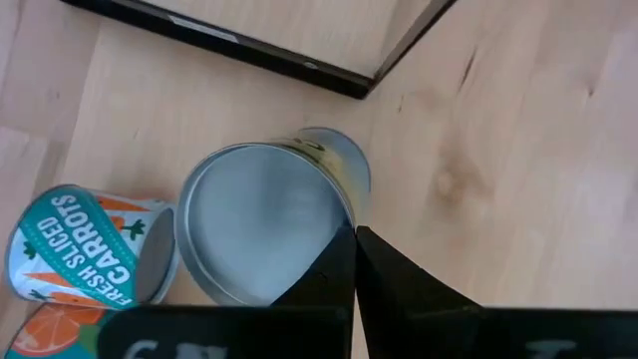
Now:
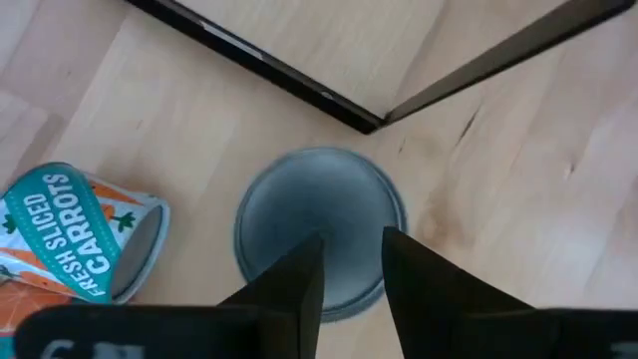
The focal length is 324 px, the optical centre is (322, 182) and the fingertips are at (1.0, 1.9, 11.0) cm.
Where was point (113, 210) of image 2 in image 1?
[122, 221]
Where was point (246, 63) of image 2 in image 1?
[227, 51]
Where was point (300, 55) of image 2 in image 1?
[274, 29]
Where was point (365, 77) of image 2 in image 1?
[346, 38]
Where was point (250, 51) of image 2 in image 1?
[223, 36]
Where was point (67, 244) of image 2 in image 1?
[86, 260]
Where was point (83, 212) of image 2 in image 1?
[94, 228]
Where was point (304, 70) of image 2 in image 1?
[283, 44]
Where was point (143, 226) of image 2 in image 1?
[154, 231]
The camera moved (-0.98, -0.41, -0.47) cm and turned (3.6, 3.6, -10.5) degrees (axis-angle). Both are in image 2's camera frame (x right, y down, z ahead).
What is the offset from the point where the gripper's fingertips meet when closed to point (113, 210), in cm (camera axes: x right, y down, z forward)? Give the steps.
In image 1: (122, 221)
Lens distortion: small
With the camera's turn undone = (122, 221) rotated by (-3.6, -3.6, 10.5) degrees = (86, 203)
Shift in x = 86 - 113 = -27 px
Pixels from centre = 86 - 322 = -236 px
Depth = (focal length × move right - pixels from centre × move ahead) / shift = (324 × (-0.98) - (-236) × (-0.47)) / (-27) = (-317.52 - 110.92) / (-27) = -428.44 / (-27) = 15.9 cm
Right of the camera = (x - centre x) × depth / focal length = (113 - 322) × 15.9 / 324 = -10.3 cm
Down from the camera = (y - centre y) × depth / focal length = (210 - 182) × 15.9 / 324 = 1.4 cm
Offset = (right, down, depth) - fingertips = (-10.3, 1.4, 15.9) - (1.0, 1.9, 11.0) = (-11.3, -0.5, 4.9) cm
Between the fingers? no
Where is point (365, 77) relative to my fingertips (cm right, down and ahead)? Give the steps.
In image 1: (346, 38)
Lens distortion: small
With the camera's turn undone = (346, 38) rotated by (-3.6, -3.6, 10.5) degrees = (349, 67)
Shift in x = 349 - 365 = -16 px
Pixels from centre = 349 - 322 = 27 px
Depth = (focal length × move right - pixels from centre × move ahead) / shift = (324 × (-0.98) - 27 × (-0.47)) / (-16) = (-317.52 - (-12.69)) / (-16) = -304.83 / (-16) = 19.1 cm
Right of the camera = (x - centre x) × depth / focal length = (365 - 322) × 19.1 / 324 = 2.5 cm
Down from the camera = (y - centre y) × depth / focal length = (77 - 182) × 19.1 / 324 = -6.2 cm
Offset = (right, down, depth) - fingertips = (2.5, -6.2, 19.1) - (1.0, 1.9, 11.0) = (1.5, -8.1, 8.1) cm
Between the fingers? no
